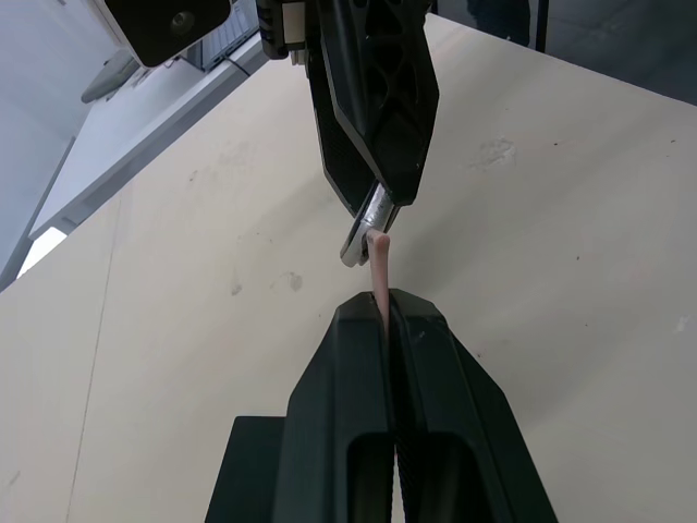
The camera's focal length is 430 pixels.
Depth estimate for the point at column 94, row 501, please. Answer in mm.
It's 256 mm away.
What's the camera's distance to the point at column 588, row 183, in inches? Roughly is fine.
It's about 8 in away.
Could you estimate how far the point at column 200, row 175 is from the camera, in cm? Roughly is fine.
46 cm, roughly.
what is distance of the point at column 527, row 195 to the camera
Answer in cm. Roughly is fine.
The depth is 21 cm.
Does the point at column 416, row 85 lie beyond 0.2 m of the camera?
No
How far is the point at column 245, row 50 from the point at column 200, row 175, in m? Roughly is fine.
Looks like 0.45 m.
